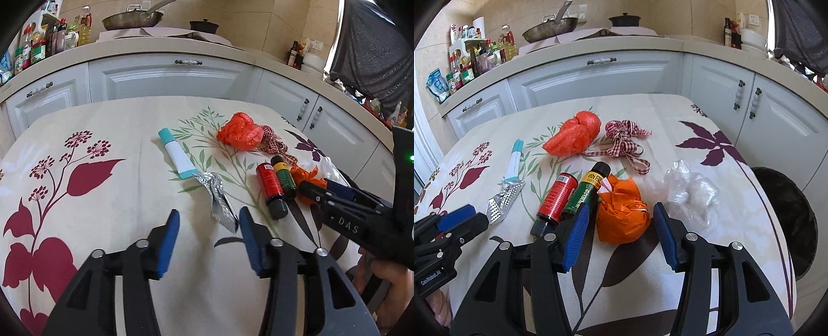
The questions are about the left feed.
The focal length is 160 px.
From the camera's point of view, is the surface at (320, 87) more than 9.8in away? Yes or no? Yes.
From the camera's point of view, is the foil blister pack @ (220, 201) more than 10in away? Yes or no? No.
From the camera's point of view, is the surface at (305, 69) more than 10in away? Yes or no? Yes.
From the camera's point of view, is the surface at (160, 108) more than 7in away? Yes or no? Yes.
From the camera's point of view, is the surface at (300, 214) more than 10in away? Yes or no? No.
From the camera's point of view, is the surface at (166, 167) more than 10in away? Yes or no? No.
